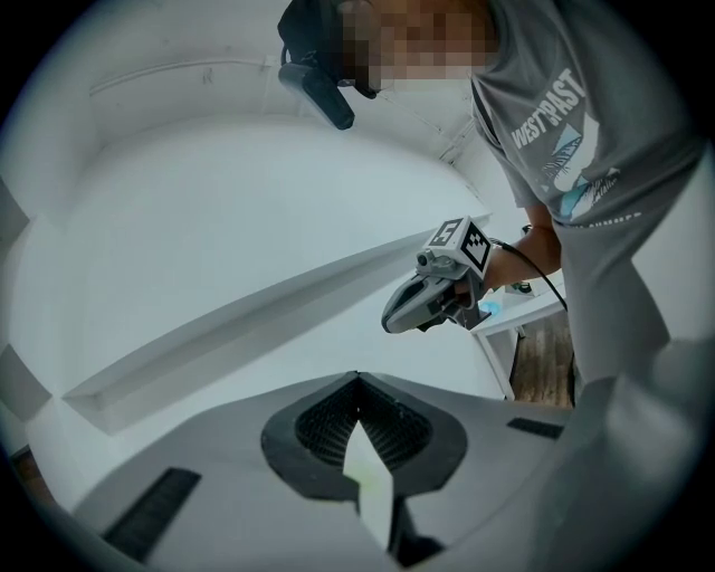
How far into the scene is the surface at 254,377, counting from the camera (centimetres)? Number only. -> 45.6
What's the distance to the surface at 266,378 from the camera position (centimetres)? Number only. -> 47.2
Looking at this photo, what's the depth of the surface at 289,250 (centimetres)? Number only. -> 49.1
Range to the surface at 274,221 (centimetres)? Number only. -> 49.9
